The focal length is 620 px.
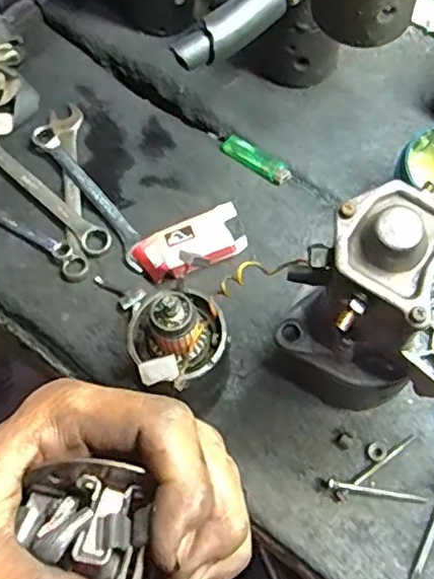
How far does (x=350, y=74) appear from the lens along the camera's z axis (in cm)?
67.8

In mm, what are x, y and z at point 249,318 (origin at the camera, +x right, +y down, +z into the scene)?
(33, 28, 606)

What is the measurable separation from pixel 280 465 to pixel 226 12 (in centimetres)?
37.0

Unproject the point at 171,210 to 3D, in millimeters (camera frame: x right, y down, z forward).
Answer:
(-45, -83, 652)

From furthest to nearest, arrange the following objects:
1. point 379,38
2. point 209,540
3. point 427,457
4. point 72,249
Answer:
point 72,249, point 427,457, point 379,38, point 209,540

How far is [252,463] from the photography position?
0.549 meters

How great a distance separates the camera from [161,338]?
45.1 centimetres

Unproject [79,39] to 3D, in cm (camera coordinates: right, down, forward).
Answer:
(-15.7, -29.0, 72.4)

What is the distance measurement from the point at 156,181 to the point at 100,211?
68mm

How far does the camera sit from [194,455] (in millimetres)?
206

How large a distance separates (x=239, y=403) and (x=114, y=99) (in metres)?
0.367

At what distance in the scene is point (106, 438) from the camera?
21.7 cm

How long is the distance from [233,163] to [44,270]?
0.221 m

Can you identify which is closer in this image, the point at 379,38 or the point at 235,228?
the point at 379,38

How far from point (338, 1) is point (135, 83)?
33.1 cm

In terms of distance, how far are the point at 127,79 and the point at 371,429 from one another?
49.8 cm

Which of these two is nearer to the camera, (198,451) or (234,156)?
(198,451)

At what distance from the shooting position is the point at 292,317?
457mm

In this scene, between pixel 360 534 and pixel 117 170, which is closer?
pixel 360 534

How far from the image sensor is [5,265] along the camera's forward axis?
660 mm

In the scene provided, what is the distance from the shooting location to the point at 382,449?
54.4cm

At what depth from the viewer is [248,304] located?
0.609 metres

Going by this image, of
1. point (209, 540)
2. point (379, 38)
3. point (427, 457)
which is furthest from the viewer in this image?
point (427, 457)
